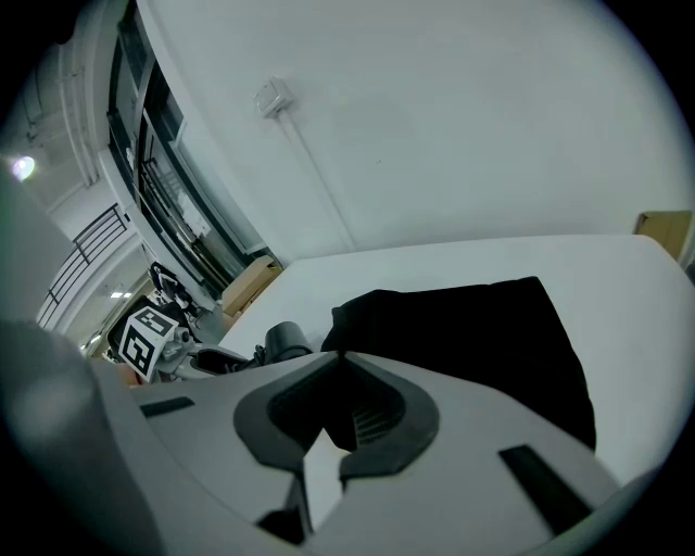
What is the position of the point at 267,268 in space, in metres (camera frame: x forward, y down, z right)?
(0.644, -0.014, -0.304)

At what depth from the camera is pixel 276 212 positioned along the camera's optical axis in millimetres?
555

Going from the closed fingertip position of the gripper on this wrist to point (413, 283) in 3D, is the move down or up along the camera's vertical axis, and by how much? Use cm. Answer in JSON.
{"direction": "up", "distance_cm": 3.0}

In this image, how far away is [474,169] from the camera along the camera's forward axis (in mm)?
272

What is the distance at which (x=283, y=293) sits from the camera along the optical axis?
507 millimetres

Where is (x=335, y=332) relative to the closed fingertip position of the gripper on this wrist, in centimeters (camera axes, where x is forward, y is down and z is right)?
(17.1, 5.3, -0.4)

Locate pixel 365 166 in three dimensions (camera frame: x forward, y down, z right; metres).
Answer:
(0.367, -0.263, 0.060)

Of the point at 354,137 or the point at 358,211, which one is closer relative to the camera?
the point at 354,137

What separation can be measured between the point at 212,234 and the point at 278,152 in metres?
1.51

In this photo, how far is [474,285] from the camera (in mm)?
233

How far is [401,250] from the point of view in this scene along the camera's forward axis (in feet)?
1.32

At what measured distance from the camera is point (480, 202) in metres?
0.31

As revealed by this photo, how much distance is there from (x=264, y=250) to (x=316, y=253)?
103.0cm

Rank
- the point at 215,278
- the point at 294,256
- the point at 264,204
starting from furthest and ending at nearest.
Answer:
the point at 215,278 → the point at 294,256 → the point at 264,204

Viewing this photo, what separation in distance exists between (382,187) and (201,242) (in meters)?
2.28

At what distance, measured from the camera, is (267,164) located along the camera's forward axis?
0.44m

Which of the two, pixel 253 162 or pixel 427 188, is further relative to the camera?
pixel 253 162

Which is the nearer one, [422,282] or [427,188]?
[422,282]

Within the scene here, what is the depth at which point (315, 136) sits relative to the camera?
351 mm

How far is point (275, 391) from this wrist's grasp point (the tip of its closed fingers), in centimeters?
5.2

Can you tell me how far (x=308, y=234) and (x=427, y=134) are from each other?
46.0 centimetres

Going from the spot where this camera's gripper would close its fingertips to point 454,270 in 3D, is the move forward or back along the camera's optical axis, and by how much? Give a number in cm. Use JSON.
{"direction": "forward", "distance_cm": 16.8}

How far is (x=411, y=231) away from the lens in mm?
432

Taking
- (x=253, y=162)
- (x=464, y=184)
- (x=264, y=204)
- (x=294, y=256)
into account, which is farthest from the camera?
(x=294, y=256)

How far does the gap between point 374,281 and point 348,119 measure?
0.39m

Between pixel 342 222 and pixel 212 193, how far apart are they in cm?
140.8

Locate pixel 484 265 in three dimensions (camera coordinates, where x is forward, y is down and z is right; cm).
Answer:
(24.6, -1.2, 26.3)
